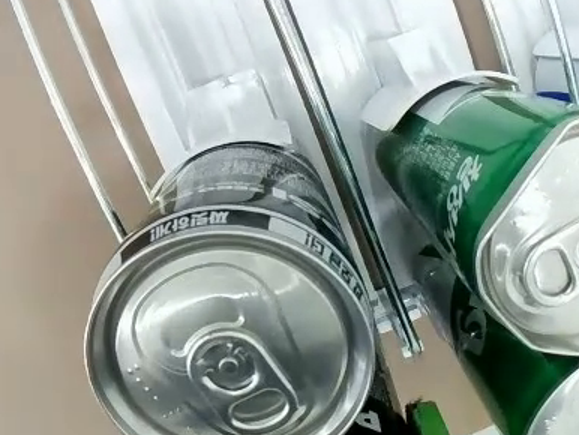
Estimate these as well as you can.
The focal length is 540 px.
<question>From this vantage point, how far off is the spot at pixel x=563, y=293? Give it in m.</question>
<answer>Approximately 0.098 m.</answer>
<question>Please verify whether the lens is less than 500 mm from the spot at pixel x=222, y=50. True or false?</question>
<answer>true</answer>
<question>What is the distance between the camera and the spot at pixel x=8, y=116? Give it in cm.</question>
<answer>The camera is 22.0 cm from the spot at pixel x=8, y=116.</answer>
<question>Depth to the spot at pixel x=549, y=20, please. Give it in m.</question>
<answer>0.205 m.</answer>
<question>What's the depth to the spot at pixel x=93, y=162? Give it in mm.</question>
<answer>Maybe 229 mm.</answer>
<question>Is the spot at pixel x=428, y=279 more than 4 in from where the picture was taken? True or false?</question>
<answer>true</answer>
